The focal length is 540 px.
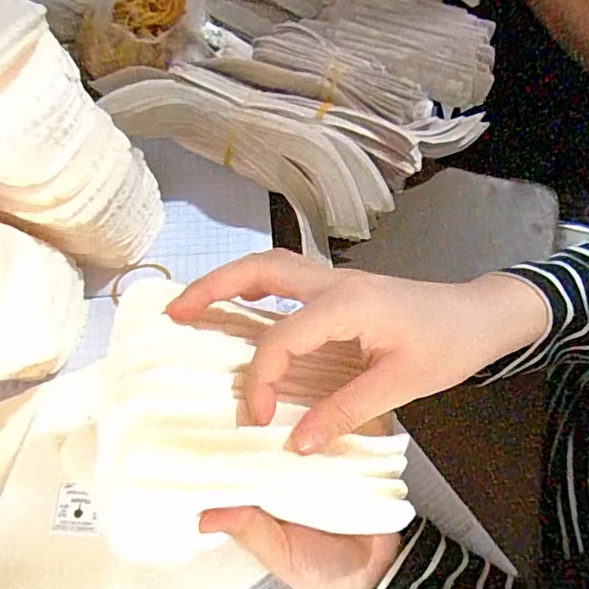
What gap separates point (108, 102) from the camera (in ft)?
1.345

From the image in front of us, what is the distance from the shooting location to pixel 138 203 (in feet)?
1.257

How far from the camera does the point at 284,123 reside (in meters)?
0.410

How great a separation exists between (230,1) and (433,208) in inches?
11.52

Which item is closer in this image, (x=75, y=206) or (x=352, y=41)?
(x=75, y=206)

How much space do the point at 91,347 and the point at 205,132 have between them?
0.184 metres

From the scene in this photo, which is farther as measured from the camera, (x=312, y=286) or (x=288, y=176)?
(x=288, y=176)

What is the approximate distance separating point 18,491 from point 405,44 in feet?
1.552

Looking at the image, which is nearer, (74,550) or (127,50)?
(74,550)

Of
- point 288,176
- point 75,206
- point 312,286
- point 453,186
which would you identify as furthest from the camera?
point 453,186

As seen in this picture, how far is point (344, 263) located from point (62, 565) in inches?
11.18

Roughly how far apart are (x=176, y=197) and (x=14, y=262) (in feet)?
0.571

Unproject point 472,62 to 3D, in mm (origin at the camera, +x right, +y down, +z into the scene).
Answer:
(161, -210, 486)

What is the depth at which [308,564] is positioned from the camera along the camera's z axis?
0.281m

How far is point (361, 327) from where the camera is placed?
24.2 centimetres

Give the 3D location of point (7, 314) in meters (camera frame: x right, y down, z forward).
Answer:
(-0.163, 0.011, 0.305)

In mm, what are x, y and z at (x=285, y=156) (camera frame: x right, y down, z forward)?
(-7, -105, 408)

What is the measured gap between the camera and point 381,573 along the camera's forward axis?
29.1cm

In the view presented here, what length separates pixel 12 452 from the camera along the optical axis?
33.7 cm

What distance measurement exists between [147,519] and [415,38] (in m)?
0.458

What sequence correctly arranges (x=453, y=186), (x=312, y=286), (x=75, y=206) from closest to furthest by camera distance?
(x=312, y=286) → (x=75, y=206) → (x=453, y=186)

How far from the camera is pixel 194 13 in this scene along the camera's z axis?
466 millimetres

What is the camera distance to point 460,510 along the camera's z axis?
1.157 ft
